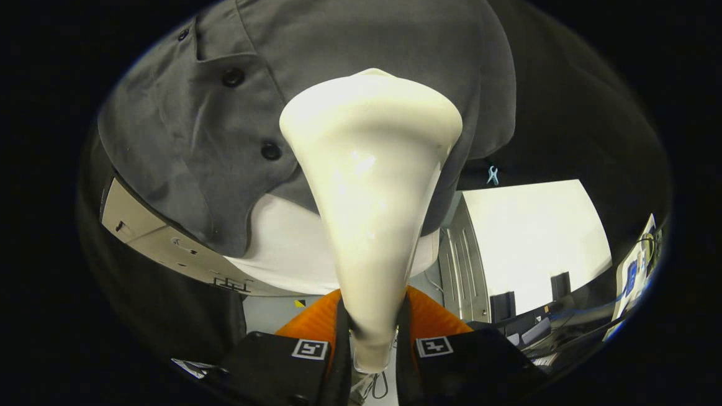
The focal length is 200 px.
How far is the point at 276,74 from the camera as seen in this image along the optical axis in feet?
0.287

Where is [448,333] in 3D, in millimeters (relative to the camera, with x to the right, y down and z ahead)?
(40, 71, 70)

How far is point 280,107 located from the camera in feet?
0.346

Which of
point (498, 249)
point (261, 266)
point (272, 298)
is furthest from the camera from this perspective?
point (272, 298)

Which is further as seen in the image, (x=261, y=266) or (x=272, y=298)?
(x=272, y=298)

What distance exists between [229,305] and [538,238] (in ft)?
5.299

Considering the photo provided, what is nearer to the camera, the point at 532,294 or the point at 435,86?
the point at 435,86

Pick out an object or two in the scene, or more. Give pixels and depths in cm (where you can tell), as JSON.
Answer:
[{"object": "pale panel", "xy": [151, 236]}, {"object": "white garment", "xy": [287, 248], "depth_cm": 24.2}, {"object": "bright white board", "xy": [536, 236], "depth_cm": 35.0}, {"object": "small blue clip", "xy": [493, 175], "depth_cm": 89.8}, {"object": "table", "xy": [548, 329]}, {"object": "cream garment steamer", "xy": [371, 187]}]

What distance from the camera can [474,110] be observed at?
12.2 centimetres

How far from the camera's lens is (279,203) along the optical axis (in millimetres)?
184

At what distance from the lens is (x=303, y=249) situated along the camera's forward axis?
23.9 centimetres

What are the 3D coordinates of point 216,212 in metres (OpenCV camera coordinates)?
(-0.164, 0.011, 0.188)

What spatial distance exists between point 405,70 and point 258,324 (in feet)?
4.765

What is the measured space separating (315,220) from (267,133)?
10.9 centimetres

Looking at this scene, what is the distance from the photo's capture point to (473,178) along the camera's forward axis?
0.957 meters

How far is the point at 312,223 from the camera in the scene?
20.1cm

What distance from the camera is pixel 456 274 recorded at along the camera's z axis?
496mm

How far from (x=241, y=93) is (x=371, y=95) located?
85 millimetres
